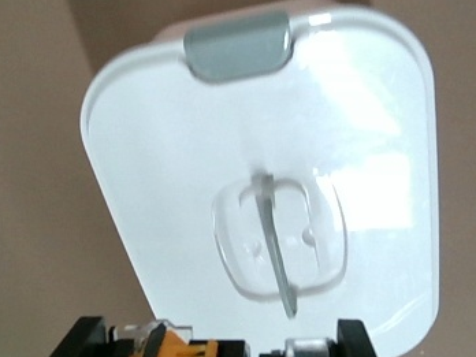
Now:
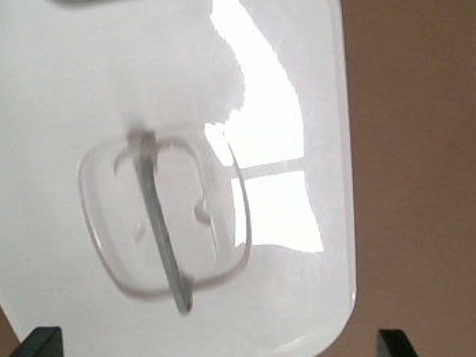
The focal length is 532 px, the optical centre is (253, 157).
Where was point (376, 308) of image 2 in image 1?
[463, 312]
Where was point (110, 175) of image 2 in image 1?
[236, 207]
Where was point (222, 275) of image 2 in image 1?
[322, 285]
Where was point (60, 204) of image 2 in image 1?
[197, 227]
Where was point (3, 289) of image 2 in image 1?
[150, 287]
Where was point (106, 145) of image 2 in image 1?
[234, 184]
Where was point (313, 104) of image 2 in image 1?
[406, 155]
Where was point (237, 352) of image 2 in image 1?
hidden
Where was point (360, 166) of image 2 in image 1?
[450, 183]
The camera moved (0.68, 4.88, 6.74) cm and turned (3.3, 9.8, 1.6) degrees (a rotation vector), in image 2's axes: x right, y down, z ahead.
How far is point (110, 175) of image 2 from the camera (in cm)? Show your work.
In image 1: (236, 207)
Lens distortion: small
With the camera's turn undone = (236, 207) rotated by (-3.3, -9.8, -1.6) degrees = (145, 241)
Parallax in y = 241 − 175 = 66 px
Pixels from centre = 241 − 157 = 84 px
Depth = (focal length × move down − pixels from centre × move ahead) / parallax = (532 × 4.88 − 84 × 6.74) / 66 = (2596.16 − 566.16) / 66 = 2030 / 66 = 30.8 cm
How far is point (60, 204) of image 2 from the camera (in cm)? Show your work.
In image 1: (197, 227)
Lens distortion: small
With the camera's turn undone = (197, 227) rotated by (-3.3, -9.8, -1.6) degrees = (104, 264)
Parallax in y = 264 − 204 = 60 px
Pixels from centre = 264 − 157 = 107 px
Depth = (focal length × move down − pixels from centre × move ahead) / parallax = (532 × 4.88 − 107 × 6.74) / 60 = (2596.16 − 721.18) / 60 = 1874.98 / 60 = 31.2 cm
